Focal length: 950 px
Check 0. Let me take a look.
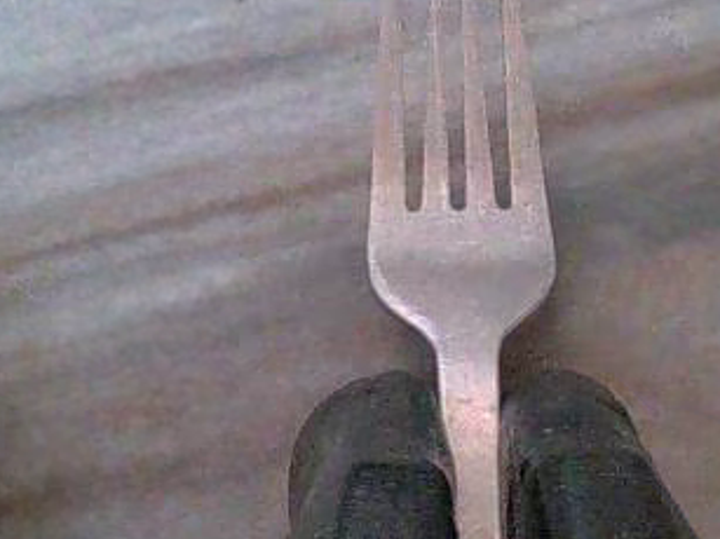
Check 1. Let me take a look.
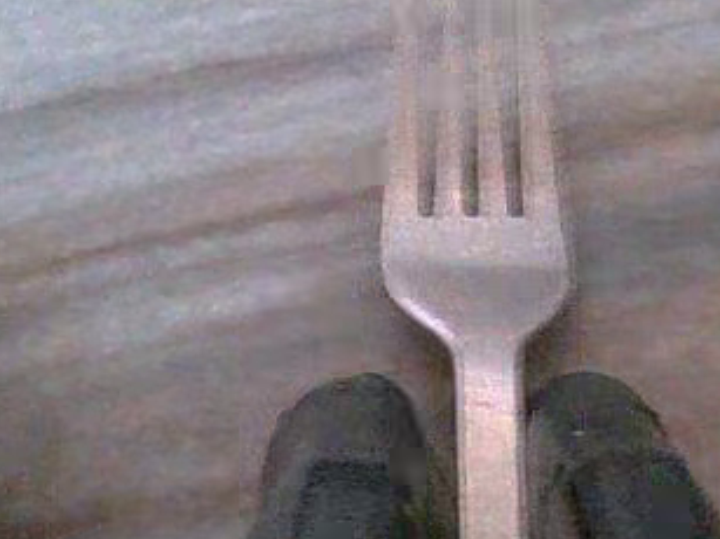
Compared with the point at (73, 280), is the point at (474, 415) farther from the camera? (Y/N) N.
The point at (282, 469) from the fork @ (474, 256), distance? 4.1 centimetres.
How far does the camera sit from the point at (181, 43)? 16.4 centimetres.
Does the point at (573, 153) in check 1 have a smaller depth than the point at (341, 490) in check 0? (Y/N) N.
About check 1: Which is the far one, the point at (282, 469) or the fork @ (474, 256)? The fork @ (474, 256).
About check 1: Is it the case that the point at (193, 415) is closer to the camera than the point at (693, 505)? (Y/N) N.
